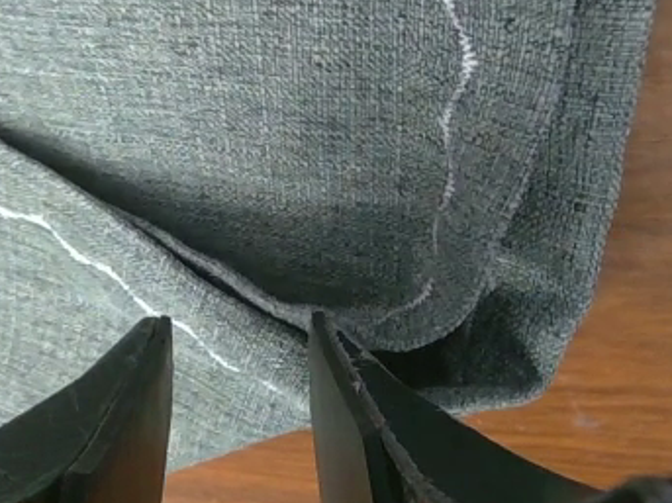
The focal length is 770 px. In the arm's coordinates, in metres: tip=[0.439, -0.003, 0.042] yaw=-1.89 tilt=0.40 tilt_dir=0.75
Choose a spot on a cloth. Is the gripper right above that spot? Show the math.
Cloth: pixel (4, 57)
Where the gripper would land: (283, 240)
Gap right in the image: about -0.063 m
Gap up in the image: about 0.034 m
Image right, in the arm's axes = (cos(yaw), sin(yaw)) = (cos(-1.89), sin(-1.89)) = (-0.314, -0.949)
Image up, in the arm's axes = (-sin(yaw), cos(yaw)) = (0.949, -0.314)
Move = gap right * image right + gap up * image up = -0.063 * (-0.314, -0.949) + 0.034 * (0.949, -0.314) = (0.052, 0.049) m
Goal = tip + move = (0.439, -0.003) + (0.052, 0.049) = (0.491, 0.046) m
Length of the move = sqrt(0.052^2 + 0.049^2) = 0.071 m
Lined up (within 0.02 m)? 0.071 >= 0.02, so no
